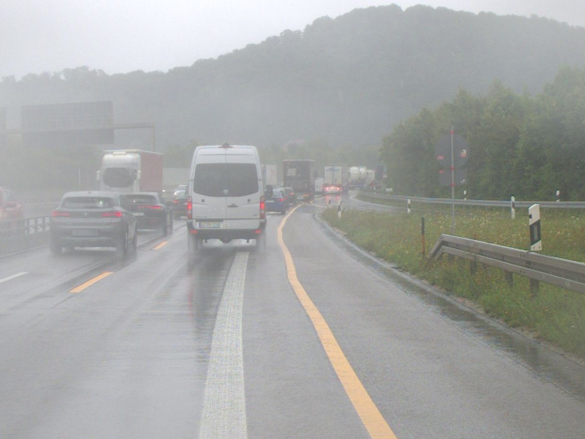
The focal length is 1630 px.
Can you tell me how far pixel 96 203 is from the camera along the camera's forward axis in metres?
37.9

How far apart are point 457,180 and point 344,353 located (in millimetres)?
19962

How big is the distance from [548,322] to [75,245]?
21.0 meters

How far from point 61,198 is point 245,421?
88.1 feet

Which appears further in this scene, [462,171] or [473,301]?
[462,171]

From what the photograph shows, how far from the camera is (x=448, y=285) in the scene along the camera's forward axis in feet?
87.2

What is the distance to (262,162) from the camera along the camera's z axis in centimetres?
3939

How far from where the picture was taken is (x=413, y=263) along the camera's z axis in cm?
3181

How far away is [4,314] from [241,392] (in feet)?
6.84

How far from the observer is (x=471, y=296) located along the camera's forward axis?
2394cm

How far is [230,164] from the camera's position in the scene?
39.6 meters

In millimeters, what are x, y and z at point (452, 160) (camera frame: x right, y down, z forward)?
(3414, -1249, 34888)

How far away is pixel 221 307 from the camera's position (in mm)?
39308

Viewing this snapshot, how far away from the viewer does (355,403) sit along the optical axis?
38.6 feet

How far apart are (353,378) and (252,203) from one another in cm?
2614

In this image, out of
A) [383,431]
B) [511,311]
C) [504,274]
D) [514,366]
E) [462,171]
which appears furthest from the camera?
[462,171]

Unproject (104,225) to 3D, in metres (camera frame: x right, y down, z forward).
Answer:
(-4.34, 0.13, 37.37)

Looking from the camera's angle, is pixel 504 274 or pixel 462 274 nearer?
pixel 504 274

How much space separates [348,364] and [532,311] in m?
5.30

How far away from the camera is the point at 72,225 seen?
37427mm

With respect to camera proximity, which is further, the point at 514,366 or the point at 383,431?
the point at 514,366

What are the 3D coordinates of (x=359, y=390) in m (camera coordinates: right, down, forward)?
(0.51, 1.29, 12.39)

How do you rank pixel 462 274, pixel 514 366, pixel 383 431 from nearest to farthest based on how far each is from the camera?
pixel 383 431 → pixel 514 366 → pixel 462 274
